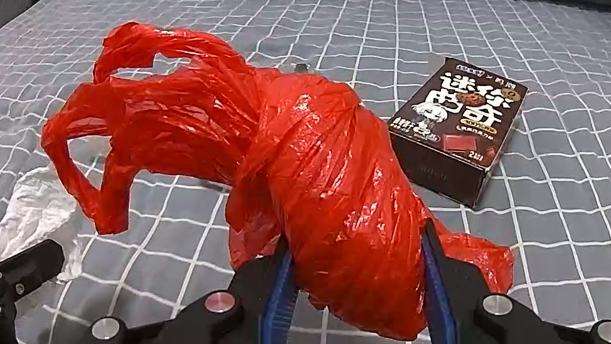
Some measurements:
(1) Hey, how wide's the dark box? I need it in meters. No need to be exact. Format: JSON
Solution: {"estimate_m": 0.09}
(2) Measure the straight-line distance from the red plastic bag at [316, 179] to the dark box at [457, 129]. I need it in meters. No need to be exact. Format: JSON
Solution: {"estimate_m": 0.23}
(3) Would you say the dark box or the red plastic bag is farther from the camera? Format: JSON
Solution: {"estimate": "dark box"}
